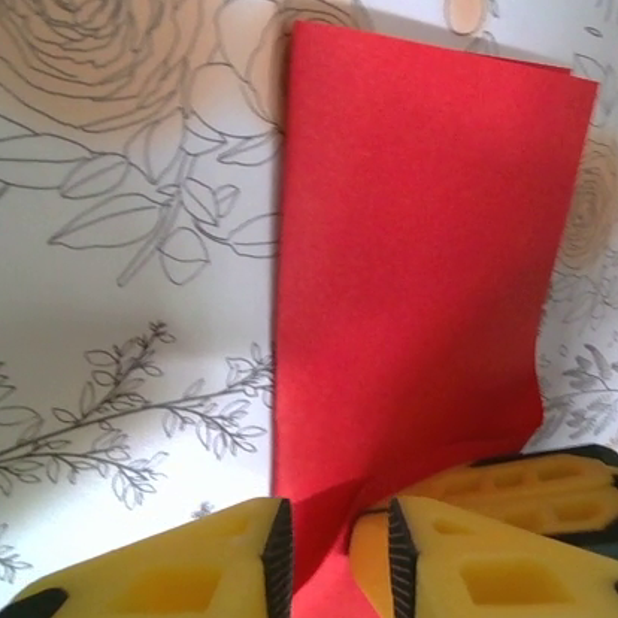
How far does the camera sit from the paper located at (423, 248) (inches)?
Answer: 5.2
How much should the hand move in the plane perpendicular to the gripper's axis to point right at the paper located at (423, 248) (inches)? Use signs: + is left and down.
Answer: -0.7, -1.0
